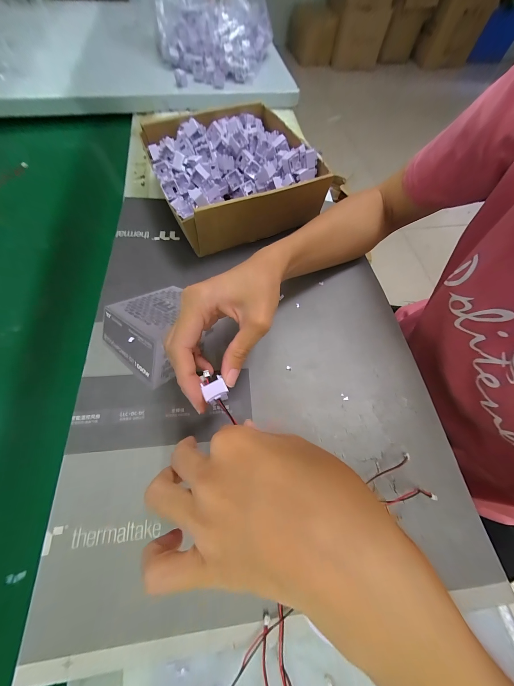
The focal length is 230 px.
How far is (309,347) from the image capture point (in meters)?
0.271

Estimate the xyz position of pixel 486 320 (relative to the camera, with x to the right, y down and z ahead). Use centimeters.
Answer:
(23.3, -2.3, 23.6)

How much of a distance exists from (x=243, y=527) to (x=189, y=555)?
0.115ft

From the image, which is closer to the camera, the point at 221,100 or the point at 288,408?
the point at 288,408

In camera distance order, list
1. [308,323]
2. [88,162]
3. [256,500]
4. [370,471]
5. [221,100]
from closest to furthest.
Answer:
[256,500] < [370,471] < [308,323] < [221,100] < [88,162]

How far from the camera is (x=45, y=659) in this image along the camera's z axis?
156 millimetres

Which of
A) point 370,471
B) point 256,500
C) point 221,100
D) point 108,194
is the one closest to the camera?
point 256,500

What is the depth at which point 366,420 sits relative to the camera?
0.775ft

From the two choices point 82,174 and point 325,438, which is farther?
point 82,174

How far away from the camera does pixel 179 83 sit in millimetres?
467

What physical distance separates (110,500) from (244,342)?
0.575 feet

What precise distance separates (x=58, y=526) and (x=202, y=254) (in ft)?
1.000

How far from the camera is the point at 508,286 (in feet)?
0.707

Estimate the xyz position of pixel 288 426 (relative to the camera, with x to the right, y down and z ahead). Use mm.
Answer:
(32, 84, 236)

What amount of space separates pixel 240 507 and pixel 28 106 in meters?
0.722

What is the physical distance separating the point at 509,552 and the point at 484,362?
1.046 feet

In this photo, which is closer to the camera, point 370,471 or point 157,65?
point 370,471

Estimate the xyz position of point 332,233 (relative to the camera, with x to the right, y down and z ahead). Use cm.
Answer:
(8.7, -12.7, 27.2)

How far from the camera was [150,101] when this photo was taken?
451mm

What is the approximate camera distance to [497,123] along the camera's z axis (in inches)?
7.83

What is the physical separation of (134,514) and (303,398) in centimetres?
18.1

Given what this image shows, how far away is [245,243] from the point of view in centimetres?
33.1

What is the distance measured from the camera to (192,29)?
0.473 m
